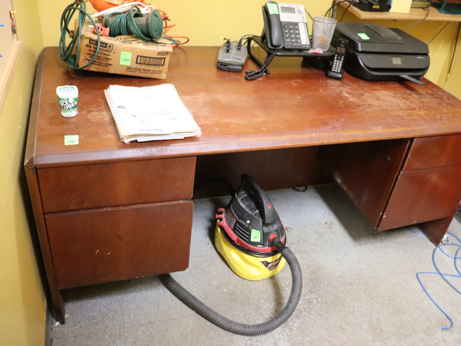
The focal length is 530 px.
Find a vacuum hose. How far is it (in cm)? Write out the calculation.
Pixel: (232, 323)
Endpoints: (180, 301), (302, 289)
Apparent size = sqrt((302 - 180)^2 + (301 - 289)^2) = 123 px
Actual size ≈ 45.6 cm
Distance from the camera = focal length * actual size / apparent size = 530 * 45.6 / 123 = 196.5 cm
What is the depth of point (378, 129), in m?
1.89
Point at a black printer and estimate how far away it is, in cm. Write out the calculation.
Pixel: (382, 52)
Endpoints: (332, 38), (428, 67)
Apparent size = sqrt((428 - 332)^2 + (67 - 38)^2) = 100 px
Actual size ≈ 42.1 cm
Distance from the camera = focal length * actual size / apparent size = 530 * 42.1 / 100 = 223.1 cm
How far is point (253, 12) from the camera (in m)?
2.42
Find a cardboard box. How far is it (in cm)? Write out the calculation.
Pixel: (124, 55)
Endpoints: (79, 47), (168, 62)
Apparent size = sqrt((168 - 79)^2 + (62 - 47)^2) = 90 px
Actual size ≈ 32.2 cm
Distance from the camera = focal length * actual size / apparent size = 530 * 32.2 / 90 = 189.6 cm
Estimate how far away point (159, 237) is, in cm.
181.4
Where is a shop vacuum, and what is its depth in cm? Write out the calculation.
Pixel: (247, 255)
Endpoints: (235, 333), (258, 185)
Apparent size = sqrt((258 - 235)^2 + (333 - 185)^2) = 150 px
Actual size ≈ 60.2 cm
Distance from the camera = focal length * actual size / apparent size = 530 * 60.2 / 150 = 212.7 cm
